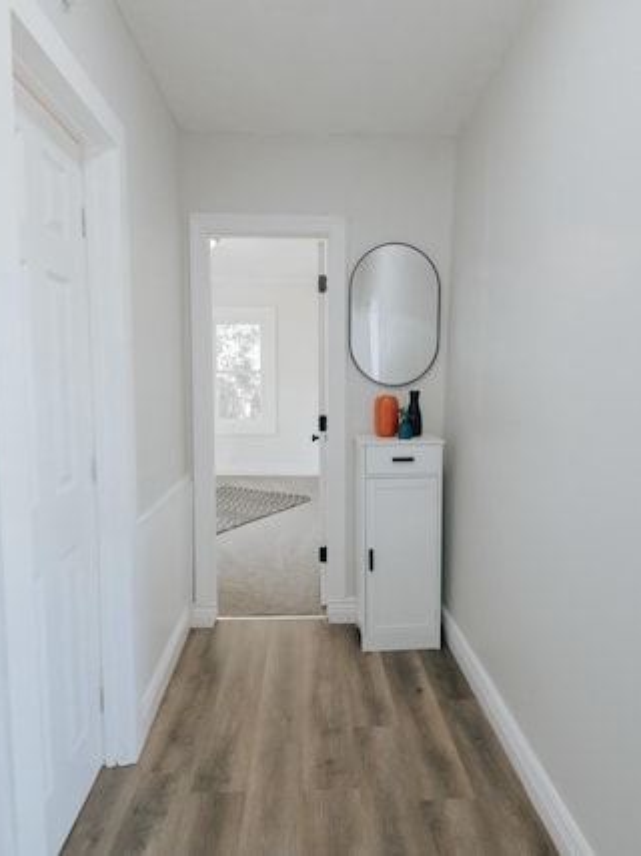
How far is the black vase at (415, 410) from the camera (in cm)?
277.5
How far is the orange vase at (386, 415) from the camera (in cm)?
279.3
